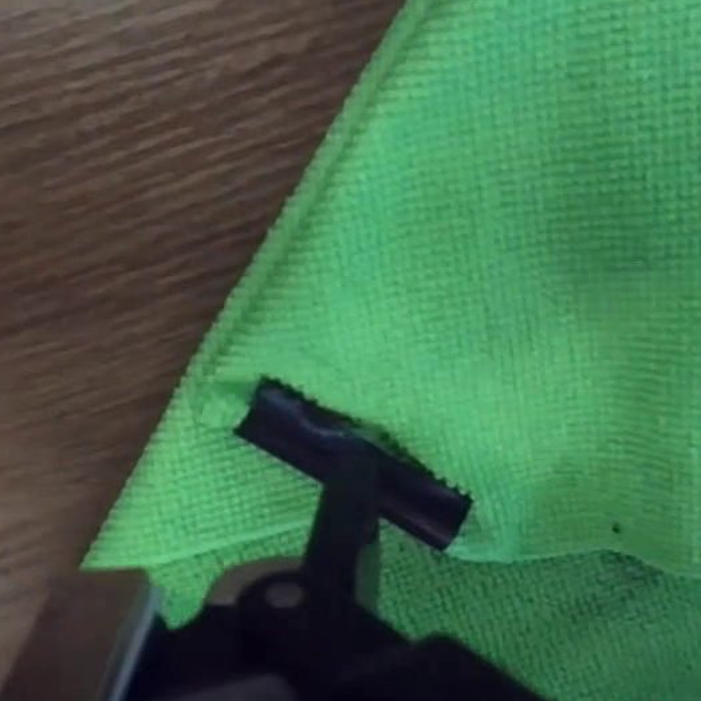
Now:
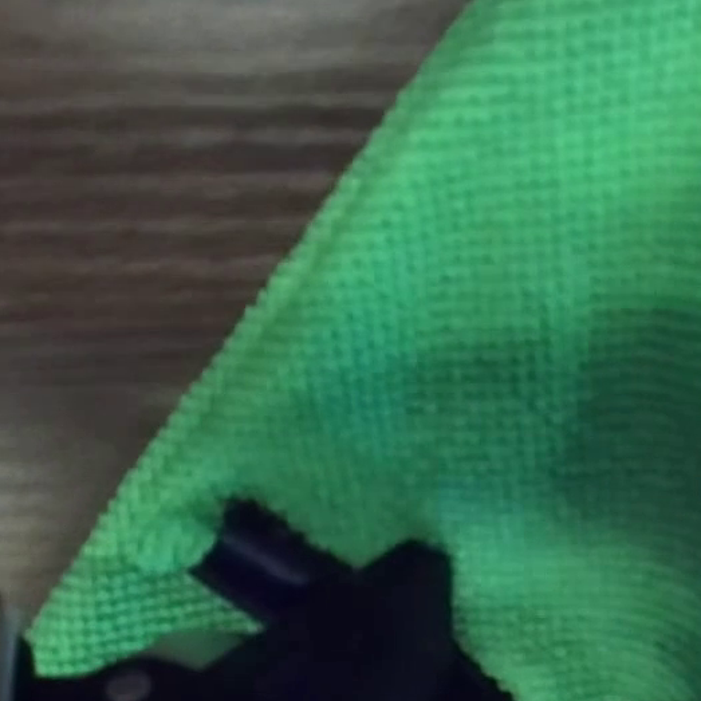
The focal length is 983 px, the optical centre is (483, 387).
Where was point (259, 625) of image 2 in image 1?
on the gripper
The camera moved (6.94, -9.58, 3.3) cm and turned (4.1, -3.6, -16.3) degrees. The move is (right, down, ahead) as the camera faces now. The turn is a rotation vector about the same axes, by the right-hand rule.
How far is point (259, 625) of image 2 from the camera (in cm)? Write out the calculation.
Same point in image 1: it moves with the camera, so can't triangulate
Estimated depth ≈ 10.8 cm
